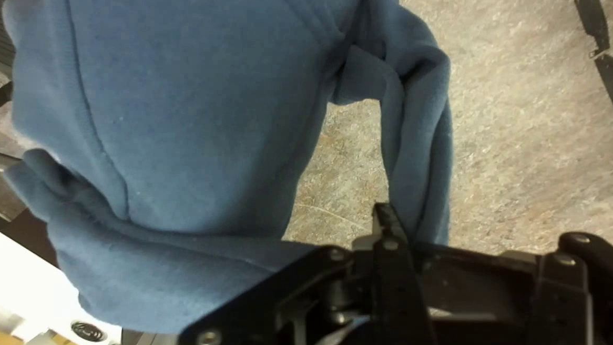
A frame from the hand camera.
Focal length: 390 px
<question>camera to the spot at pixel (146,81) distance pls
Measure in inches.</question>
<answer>6.3 inches</answer>
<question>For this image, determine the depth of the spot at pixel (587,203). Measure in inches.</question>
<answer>50.1 inches</answer>
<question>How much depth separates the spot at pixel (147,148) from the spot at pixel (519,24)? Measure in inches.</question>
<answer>32.8 inches</answer>
